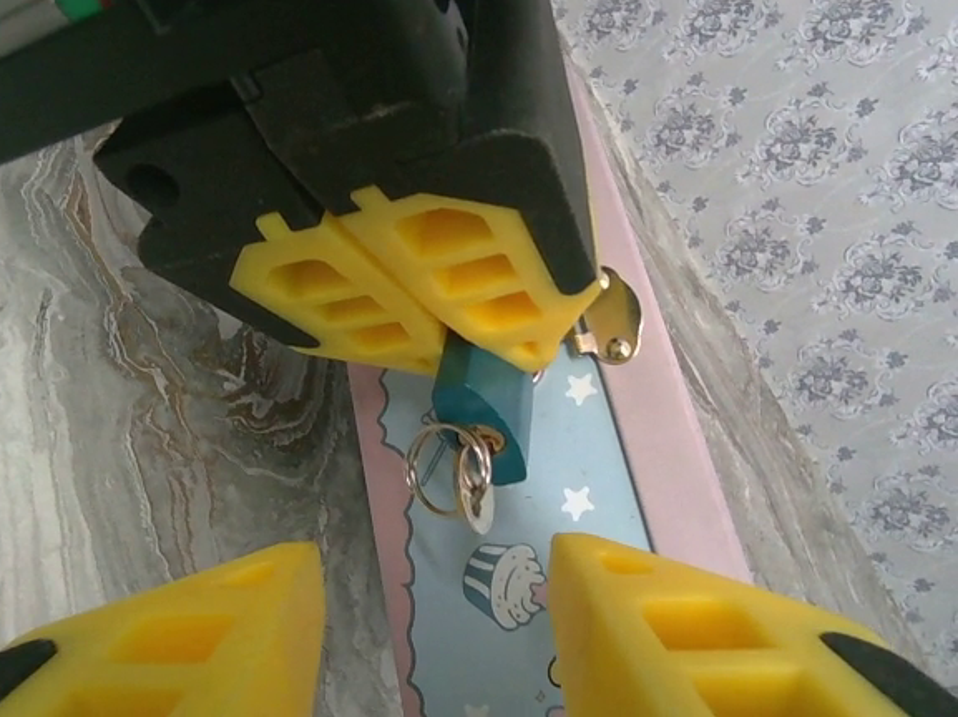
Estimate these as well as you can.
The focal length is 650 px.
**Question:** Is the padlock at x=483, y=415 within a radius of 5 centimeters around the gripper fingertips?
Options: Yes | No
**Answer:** Yes

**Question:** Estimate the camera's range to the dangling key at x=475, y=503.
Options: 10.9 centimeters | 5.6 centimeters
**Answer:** 10.9 centimeters

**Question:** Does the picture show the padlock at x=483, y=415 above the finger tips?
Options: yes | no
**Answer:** yes

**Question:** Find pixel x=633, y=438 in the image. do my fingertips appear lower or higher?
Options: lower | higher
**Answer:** lower

